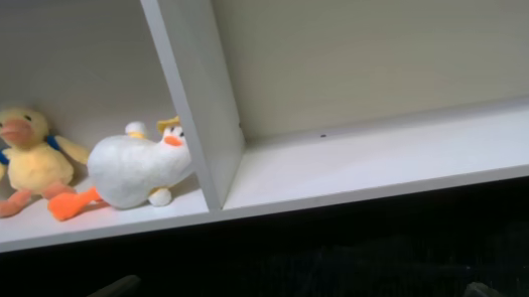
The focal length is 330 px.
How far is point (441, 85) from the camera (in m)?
0.455
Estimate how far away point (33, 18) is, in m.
0.385
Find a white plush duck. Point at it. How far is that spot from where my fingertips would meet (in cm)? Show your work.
Where the fingertips would meet: pixel (304, 284), depth: about 9.9 cm
White plush duck: pixel (138, 166), depth: about 32.4 cm
Forward = object depth - fingertip depth = 32.4 - 9.9 = 22.5 cm
Right of the fingertips: about -16.3 cm
Down from the fingertips: about -4.7 cm
Total distance = sqrt(forward^2 + right^2 + down^2) = sqrt(22.5^2 + (-16.3)^2 + (-4.7)^2) = 28.2 cm
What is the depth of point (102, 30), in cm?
39.4
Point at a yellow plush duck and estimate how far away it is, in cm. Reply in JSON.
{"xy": [33, 160], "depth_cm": 38.8}
